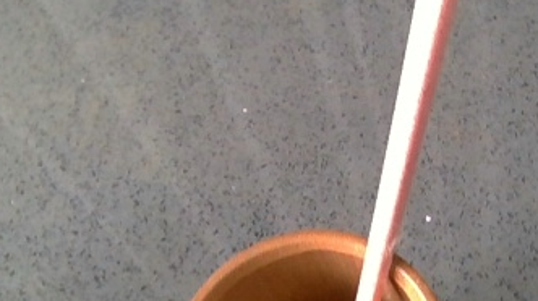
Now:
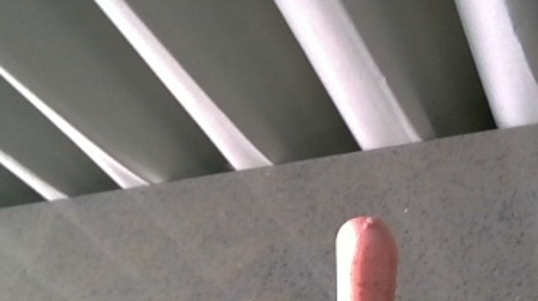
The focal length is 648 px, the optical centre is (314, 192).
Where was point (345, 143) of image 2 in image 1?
out of view
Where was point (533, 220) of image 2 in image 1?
[142, 15]
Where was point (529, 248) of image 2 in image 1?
[131, 40]
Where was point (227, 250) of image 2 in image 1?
out of view
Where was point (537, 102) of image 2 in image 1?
out of view
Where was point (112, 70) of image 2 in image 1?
out of view
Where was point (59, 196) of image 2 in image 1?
out of view
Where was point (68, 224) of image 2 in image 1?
out of view
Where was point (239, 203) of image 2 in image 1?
out of view
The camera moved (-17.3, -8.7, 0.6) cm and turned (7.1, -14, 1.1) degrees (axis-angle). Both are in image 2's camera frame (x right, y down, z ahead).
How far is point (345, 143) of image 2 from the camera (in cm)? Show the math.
In image 1: out of view, so can't triangulate
Depth: about 63.1 cm
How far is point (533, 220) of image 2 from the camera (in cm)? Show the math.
In image 1: (142, 15)
Lens distortion: small
Without the rotation = (142, 15) rotated by (-7.1, 14, -1.1) degrees = (304, 105)
Shift in x = 304 - 533 = -229 px
Pixels from centre = 304 - 314 = -10 px
Depth = (focal length * move right - pixels from centre * move ahead) / shift = (648 * (-17.3) - (-10) * 0.6) / (-229) = (-11210.4 - (-6)) / (-229) = -11204.4 / (-229) = 48.9 cm
